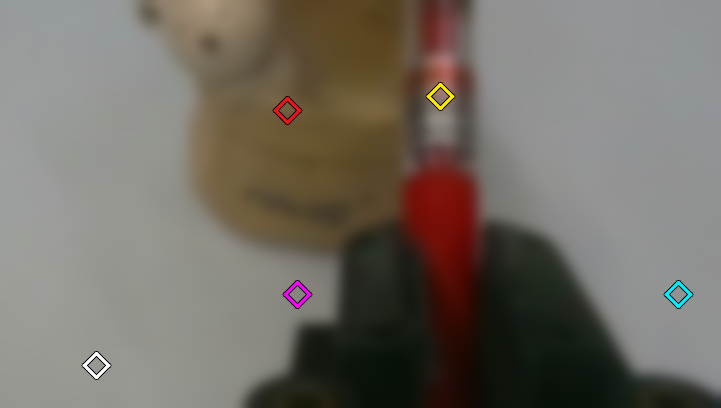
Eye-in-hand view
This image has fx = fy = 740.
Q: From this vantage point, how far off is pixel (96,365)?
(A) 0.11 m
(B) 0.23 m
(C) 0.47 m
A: B
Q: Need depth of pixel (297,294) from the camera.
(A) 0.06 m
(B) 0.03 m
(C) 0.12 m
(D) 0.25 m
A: D
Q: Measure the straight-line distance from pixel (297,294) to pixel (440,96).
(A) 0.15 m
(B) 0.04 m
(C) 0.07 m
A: A
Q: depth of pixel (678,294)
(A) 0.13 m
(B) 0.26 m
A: B
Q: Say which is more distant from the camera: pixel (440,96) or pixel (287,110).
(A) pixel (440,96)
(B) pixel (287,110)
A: B
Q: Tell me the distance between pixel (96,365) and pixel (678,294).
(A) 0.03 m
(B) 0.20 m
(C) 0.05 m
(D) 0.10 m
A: B
